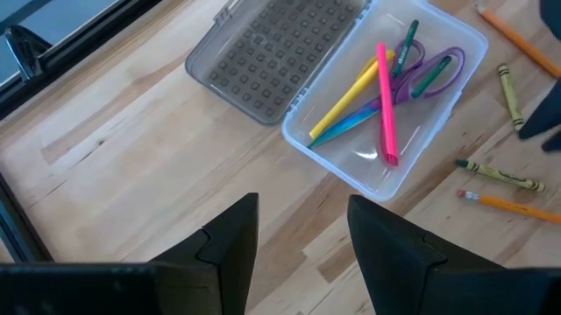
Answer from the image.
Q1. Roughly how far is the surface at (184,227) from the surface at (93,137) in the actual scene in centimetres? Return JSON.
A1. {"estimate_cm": 16.2}

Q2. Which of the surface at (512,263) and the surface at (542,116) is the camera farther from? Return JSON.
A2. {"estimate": "surface at (512,263)"}

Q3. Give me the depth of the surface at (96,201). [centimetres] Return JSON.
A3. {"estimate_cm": 32.6}

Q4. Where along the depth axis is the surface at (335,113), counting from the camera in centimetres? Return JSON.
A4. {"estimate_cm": 31.4}

